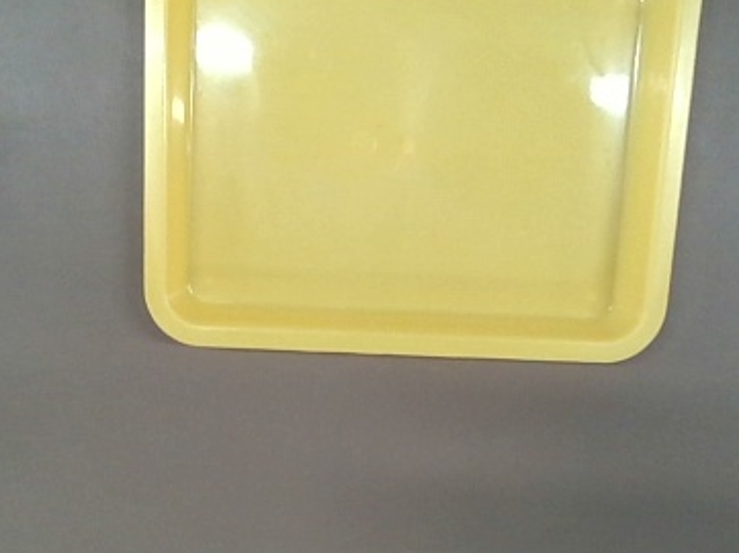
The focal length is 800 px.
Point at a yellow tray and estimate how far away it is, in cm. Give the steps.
Location: (416, 119)
Endpoints: (147, 125), (683, 145)
Apparent size = √((683 − 147)² + (145 − 125)²) = 536 px
True size ≈ 33.5 cm
Depth = focal length × true size ÷ apparent size = 800 × 33.5 ÷ 536 = 50.0 cm
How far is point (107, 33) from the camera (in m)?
0.509
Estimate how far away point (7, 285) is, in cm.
54.0
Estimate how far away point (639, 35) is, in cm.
49.8
